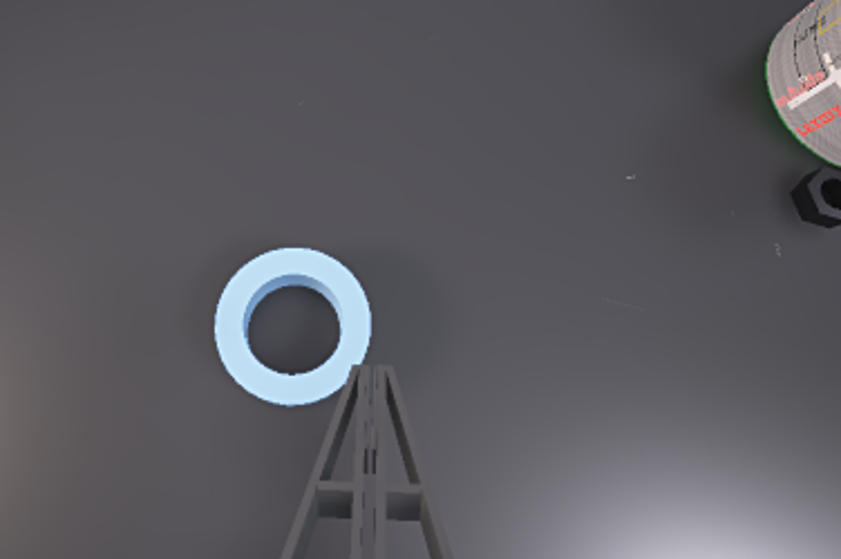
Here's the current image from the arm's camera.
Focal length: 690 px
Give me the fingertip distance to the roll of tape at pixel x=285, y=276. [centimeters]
Around 8.6 cm, I'd say.

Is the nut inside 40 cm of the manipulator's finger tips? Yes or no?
yes

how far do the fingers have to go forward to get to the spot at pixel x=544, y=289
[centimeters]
About 8.9 cm along the axis.

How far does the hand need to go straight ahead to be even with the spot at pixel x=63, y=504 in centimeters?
About 2.0 cm.

